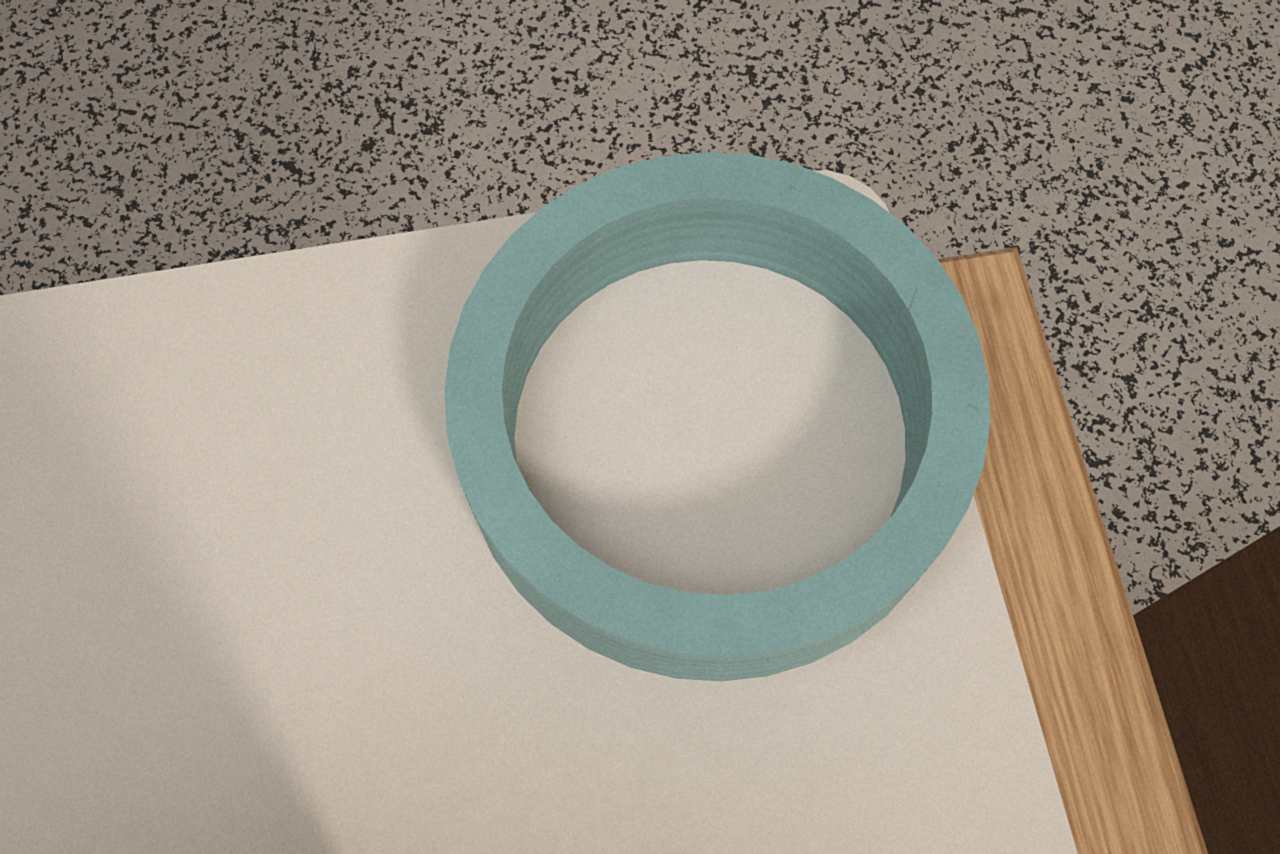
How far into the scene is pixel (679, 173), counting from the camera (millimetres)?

236

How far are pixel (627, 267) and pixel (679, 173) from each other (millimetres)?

24

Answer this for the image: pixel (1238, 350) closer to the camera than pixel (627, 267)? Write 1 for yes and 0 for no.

0

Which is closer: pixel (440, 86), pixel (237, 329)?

pixel (237, 329)

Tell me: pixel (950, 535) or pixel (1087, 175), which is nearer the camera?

pixel (950, 535)

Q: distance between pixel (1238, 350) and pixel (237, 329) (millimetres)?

1213

